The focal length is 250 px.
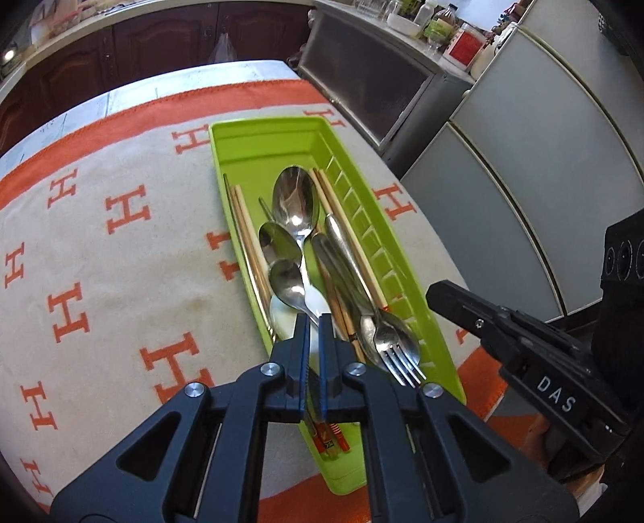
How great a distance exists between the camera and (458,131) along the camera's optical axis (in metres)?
0.473

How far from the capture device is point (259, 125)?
0.209 meters

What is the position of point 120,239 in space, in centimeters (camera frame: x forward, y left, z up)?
(16.5, 16.9, 1.2)

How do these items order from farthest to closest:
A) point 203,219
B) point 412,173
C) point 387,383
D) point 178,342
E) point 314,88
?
point 412,173 → point 314,88 → point 203,219 → point 178,342 → point 387,383

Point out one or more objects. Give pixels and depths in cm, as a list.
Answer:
- cream cloth (121,262): 15.9 cm
- counter (133,91): 25.0 cm
- small spoon (288,284): 16.9 cm
- fork (397,354): 17.3 cm
- white spoon (282,318): 16.0 cm
- big spoon (296,203): 20.0 cm

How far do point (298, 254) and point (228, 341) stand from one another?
83 mm

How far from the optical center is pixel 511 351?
70mm

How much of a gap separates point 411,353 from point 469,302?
78mm

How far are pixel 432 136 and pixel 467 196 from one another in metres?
0.207

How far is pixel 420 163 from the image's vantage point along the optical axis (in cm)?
60.3

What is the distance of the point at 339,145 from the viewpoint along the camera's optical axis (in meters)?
0.218

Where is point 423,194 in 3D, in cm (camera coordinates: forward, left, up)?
(62.9, -30.0, 16.3)

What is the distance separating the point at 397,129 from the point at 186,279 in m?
0.648

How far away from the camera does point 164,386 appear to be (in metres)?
0.133

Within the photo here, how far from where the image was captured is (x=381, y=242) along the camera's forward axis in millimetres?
197

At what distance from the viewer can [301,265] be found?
182 mm

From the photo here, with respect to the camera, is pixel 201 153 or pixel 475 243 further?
pixel 475 243

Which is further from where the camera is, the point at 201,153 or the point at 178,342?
the point at 201,153
